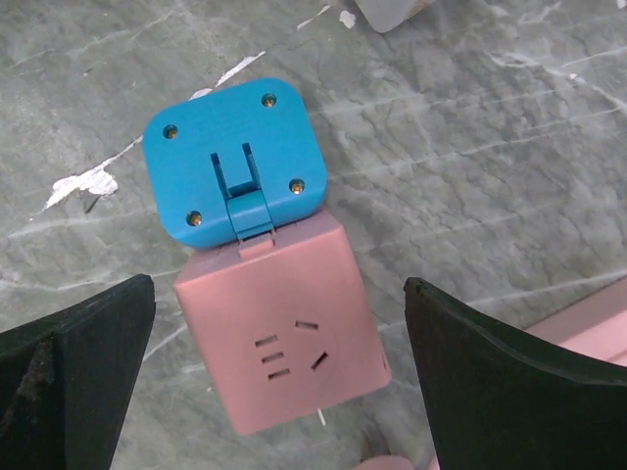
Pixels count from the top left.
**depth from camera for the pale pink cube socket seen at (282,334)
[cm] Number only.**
13.9

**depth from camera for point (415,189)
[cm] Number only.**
19.7

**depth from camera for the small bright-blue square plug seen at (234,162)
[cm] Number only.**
15.8

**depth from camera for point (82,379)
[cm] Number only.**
9.8

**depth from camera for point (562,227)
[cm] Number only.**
20.9

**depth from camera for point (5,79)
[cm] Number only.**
16.6

